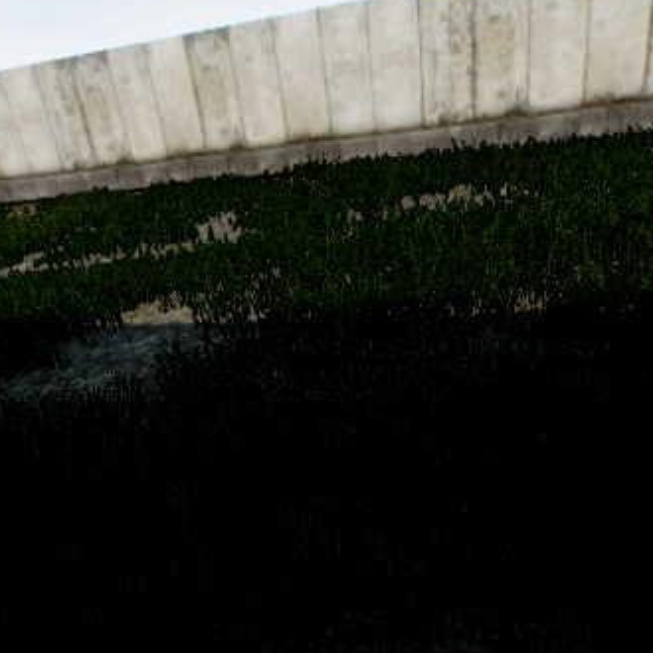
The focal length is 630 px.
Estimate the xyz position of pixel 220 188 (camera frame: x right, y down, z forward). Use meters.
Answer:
(-2.70, -3.36, 16.41)

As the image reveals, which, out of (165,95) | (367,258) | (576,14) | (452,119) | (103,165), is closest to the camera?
(367,258)

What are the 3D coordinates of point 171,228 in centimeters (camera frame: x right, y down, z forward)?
(-316, -192, 1303)

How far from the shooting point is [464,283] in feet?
23.6

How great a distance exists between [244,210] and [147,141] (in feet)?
21.2

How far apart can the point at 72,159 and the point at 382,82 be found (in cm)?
967

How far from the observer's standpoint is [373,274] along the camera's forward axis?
8648 mm

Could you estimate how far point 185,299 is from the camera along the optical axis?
28.5 ft

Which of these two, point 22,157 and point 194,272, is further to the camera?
point 22,157

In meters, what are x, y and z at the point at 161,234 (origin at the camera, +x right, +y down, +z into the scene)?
(-3.15, -1.68, 12.17)

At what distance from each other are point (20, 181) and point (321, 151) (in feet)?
32.7

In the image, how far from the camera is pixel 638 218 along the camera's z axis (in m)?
8.66

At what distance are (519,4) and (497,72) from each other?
53.4 inches

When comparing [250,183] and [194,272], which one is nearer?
[194,272]

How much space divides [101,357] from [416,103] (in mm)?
12142

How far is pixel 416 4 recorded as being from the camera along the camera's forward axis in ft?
53.1

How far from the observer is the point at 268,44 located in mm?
17296

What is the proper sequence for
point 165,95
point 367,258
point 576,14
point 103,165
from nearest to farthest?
point 367,258, point 576,14, point 165,95, point 103,165

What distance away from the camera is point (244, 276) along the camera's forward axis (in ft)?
29.8

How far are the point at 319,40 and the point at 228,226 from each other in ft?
20.9

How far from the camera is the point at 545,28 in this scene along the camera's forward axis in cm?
1571

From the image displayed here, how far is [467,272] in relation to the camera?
25.4 ft

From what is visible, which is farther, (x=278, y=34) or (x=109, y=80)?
(x=109, y=80)
